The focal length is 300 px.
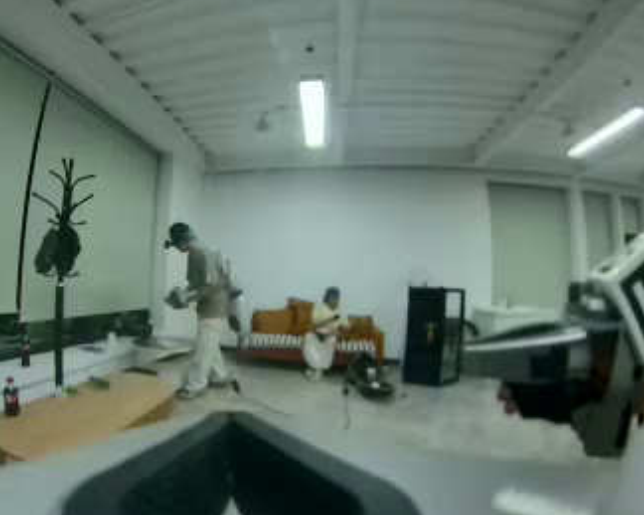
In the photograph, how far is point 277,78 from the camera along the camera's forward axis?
2520 millimetres

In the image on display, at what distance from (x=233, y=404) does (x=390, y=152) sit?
11.729ft

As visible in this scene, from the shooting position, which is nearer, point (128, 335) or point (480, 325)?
point (128, 335)

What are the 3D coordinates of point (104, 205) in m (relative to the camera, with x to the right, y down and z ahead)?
(-1.909, -0.496, 2.185)

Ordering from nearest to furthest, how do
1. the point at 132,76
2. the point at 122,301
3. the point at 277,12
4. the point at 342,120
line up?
the point at 277,12, the point at 132,76, the point at 122,301, the point at 342,120

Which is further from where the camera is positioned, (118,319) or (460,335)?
(460,335)

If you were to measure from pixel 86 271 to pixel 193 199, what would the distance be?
2.061m

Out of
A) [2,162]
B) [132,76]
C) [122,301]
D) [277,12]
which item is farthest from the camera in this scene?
[122,301]

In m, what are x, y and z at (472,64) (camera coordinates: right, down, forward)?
(1.376, -1.603, 2.372)

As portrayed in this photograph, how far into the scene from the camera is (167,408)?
126.5 cm

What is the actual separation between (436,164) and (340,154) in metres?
1.304

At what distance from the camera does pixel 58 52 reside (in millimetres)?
1296

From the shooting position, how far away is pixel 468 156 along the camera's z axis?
4.055 meters

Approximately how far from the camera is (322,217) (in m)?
4.118

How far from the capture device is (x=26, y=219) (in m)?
1.350

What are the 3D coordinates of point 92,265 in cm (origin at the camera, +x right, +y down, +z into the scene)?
(-192.0, 6.1, 203.8)

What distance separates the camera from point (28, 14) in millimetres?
939

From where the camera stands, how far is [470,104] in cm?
299.8

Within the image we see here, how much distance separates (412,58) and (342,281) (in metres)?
2.632

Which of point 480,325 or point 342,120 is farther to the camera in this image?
point 480,325

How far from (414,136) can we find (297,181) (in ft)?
5.330

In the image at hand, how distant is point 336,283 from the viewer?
13.233ft

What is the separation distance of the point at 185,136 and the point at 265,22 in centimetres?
199.7
